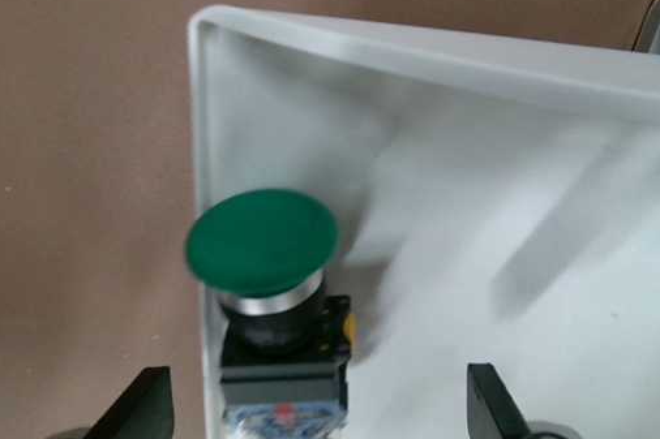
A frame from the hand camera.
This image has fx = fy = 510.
For the fingers to point right at the button @ [261, 248], the wrist-cam view says move up.
With the gripper as reference, the button @ [261, 248] sits to the left.
